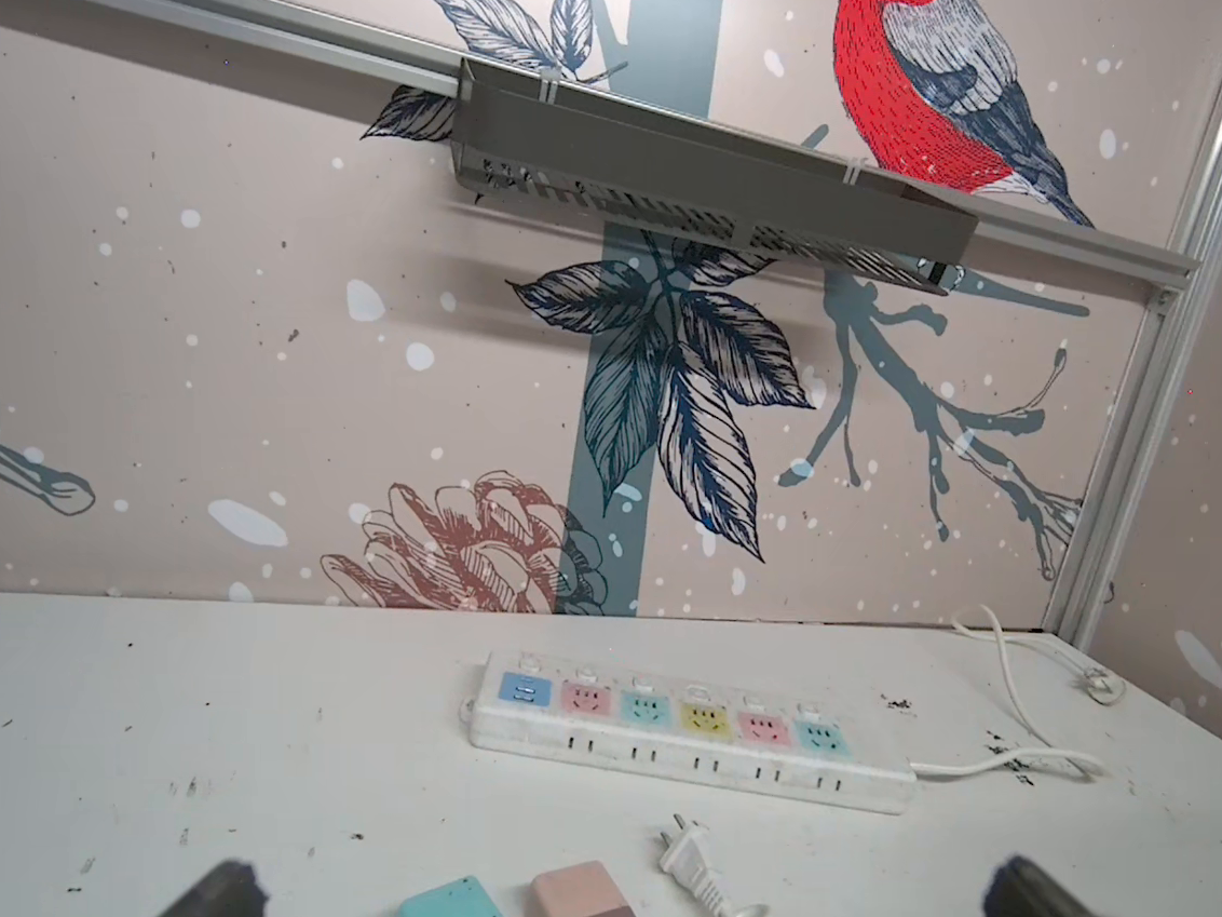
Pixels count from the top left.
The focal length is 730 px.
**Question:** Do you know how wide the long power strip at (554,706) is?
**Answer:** Around 74 mm

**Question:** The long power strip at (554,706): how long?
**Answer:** Around 294 mm

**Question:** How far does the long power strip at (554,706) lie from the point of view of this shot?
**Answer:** Around 486 mm

